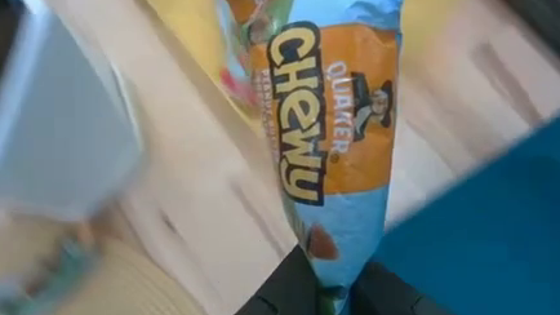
In terms of distance to the camera, which is greater: the point at <39, 72> or the point at <416, 101>?
Answer: point at <416, 101>
Depth check: which is nearer the camera, the orange granola bar @ <318, 94> or the point at <462, 257>?
Answer: orange granola bar @ <318, 94>
closer to camera: the point at <405, 239> or the point at <369, 289>?
Answer: point at <369, 289>
distance camera the point at <80, 220>
I need it in centimeters. Number only.
Answer: 29.4
So how far is the point at <369, 289> from the orange granola bar @ <318, 94>, in centimeters? Number only.
Answer: 3.7
what is distance between the point at <416, 101> and the point at <39, 72>
I need it in centimeters. Number only.
Answer: 23.5
